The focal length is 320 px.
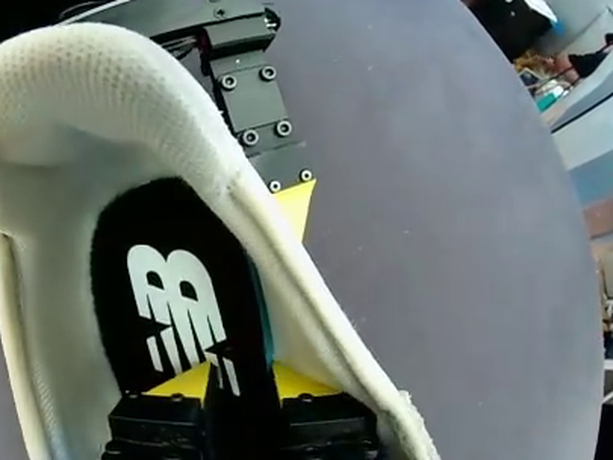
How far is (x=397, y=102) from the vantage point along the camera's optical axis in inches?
7.68

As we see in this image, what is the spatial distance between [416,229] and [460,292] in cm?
4.9

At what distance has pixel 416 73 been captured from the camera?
0.210 metres

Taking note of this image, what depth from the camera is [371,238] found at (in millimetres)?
165

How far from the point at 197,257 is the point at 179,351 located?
0.034 meters

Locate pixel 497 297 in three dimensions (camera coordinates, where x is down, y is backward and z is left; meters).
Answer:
(0.042, -0.185, -0.131)

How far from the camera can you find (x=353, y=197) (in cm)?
16.8

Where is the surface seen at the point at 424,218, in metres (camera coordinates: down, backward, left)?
(-0.007, -0.178, -0.069)

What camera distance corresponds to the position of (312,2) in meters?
0.202

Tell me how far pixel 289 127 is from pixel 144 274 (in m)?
0.068

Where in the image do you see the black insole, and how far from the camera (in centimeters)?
[173, 295], 9.8 centimeters

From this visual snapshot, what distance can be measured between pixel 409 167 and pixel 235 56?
12.4 cm

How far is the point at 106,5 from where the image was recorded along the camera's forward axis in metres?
0.067

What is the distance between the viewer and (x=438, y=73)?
0.218 meters

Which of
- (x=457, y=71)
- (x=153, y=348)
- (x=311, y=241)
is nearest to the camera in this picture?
(x=153, y=348)

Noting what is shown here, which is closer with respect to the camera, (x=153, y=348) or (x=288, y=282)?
(x=288, y=282)

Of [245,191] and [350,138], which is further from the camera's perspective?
[350,138]

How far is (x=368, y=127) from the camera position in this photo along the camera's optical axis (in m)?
0.182
